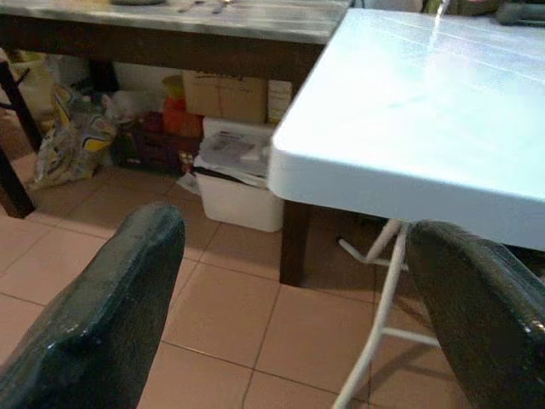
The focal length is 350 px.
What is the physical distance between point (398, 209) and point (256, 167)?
86.6 centimetres

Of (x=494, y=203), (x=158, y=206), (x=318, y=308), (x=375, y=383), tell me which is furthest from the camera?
(x=318, y=308)

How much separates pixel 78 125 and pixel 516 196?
1439mm

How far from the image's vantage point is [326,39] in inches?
23.36

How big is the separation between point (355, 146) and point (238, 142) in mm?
964

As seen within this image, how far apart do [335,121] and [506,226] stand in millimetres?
151

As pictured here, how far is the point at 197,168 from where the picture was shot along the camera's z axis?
3.689ft

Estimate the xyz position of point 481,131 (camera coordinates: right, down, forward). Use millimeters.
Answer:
(179, -61, 299)

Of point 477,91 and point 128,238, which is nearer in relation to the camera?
point 128,238

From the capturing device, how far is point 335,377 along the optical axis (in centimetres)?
85.2

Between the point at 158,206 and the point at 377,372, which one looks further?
the point at 377,372

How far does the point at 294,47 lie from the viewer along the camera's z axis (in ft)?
2.015

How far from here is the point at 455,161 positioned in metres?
0.254

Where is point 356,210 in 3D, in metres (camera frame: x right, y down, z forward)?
(0.059, 0.005, 0.254)

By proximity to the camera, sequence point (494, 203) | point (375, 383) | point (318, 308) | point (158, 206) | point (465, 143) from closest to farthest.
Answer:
point (158, 206) → point (494, 203) → point (465, 143) → point (375, 383) → point (318, 308)

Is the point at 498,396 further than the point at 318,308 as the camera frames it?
No

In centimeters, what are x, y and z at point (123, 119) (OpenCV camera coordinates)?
(-62.6, -34.1, 142.3)

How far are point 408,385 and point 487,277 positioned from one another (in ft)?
3.027

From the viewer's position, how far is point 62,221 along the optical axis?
4.151 ft

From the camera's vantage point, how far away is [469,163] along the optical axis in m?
0.254

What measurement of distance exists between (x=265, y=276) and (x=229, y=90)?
644 mm

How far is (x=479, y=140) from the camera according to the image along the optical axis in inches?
11.22

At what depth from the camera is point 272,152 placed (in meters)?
0.264
